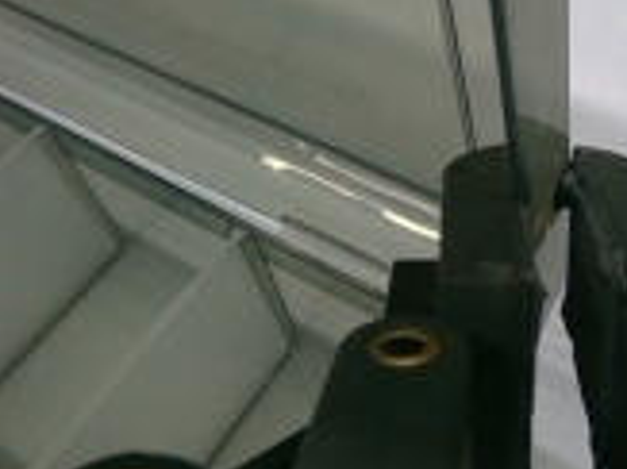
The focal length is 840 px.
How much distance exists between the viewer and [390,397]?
66mm

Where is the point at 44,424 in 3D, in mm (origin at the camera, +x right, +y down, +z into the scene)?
(-50, 36, 177)

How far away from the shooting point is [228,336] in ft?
0.48

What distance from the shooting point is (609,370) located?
0.08 meters

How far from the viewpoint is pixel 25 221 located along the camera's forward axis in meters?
0.17

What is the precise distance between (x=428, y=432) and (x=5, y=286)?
5.03 inches

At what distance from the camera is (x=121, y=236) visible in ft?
0.63

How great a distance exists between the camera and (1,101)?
0.577ft

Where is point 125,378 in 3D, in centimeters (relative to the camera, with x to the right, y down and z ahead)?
(-2.5, 2.0, 12.4)

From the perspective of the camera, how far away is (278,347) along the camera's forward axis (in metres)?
0.17

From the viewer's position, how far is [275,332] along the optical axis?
16.2 centimetres

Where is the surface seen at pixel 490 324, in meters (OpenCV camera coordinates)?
(0.017, 0.008, 0.077)

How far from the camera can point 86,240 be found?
0.18 metres
